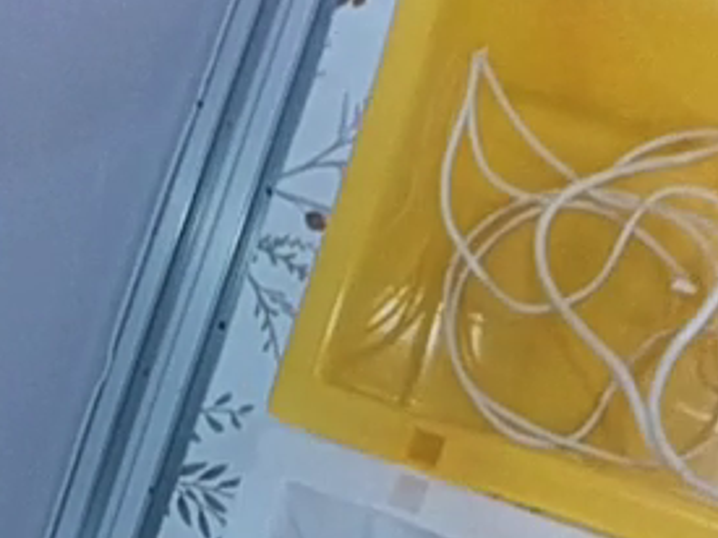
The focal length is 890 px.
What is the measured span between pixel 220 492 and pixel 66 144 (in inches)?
4.86

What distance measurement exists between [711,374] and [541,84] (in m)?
0.089

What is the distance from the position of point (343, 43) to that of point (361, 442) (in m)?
0.152

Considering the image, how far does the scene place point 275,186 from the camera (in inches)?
11.64

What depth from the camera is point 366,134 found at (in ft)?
0.619

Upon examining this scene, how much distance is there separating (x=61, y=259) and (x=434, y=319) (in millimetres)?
135

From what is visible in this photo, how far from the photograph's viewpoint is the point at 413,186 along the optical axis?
0.201m

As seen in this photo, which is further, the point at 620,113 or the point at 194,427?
the point at 194,427

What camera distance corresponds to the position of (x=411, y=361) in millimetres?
243

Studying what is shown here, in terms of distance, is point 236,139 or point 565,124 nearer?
point 565,124

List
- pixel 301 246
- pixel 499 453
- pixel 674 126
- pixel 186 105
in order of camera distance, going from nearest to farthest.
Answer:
pixel 499 453, pixel 674 126, pixel 301 246, pixel 186 105

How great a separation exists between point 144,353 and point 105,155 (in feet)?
0.240

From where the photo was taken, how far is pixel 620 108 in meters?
0.238

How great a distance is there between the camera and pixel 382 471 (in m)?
0.173

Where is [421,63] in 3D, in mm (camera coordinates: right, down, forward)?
(14, -44, 189)

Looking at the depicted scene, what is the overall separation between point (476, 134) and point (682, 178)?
0.059 m

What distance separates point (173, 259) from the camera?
323 millimetres

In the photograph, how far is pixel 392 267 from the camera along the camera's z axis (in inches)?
7.81

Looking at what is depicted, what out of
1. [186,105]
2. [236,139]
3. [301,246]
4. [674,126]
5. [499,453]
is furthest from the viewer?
[186,105]

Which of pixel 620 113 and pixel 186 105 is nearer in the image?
pixel 620 113

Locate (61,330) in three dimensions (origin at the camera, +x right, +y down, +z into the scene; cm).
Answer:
(-10.6, 2.1, 30.3)

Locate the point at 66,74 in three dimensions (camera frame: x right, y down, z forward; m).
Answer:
(-0.092, -0.063, 0.269)

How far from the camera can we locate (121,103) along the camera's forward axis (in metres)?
0.301
